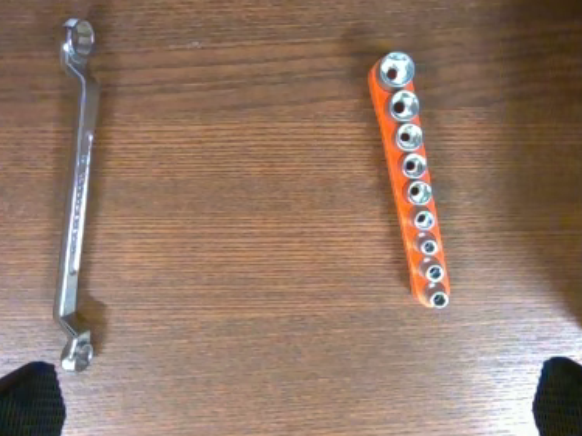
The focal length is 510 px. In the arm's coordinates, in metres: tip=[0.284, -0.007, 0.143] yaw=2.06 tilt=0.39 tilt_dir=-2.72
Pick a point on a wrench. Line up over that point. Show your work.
Wrench: pixel (78, 42)
Where the gripper would land: (290, 257)
Gap right in the picture: about -0.098 m
Gap up in the picture: about 0.100 m
Picture right, in the arm's axes = (cos(yaw), sin(yaw)) = (cos(2.06), sin(2.06)) = (-0.470, 0.883)
Picture up, in the arm's axes = (-sin(yaw), cos(yaw)) = (-0.883, -0.470)
Move = gap right * picture right + gap up * picture up = -0.098 * (-0.470, 0.883) + 0.100 * (-0.883, -0.470) = (-0.042, -0.134) m
New position = tip + move = (0.284, -0.007) + (-0.042, -0.134) = (0.242, -0.141) m
Length of the move = sqrt((-0.042)^2 + (-0.134)^2) = 0.140 m
Lined up before the move (within 0.02 m)? 0.140 >= 0.02, so no
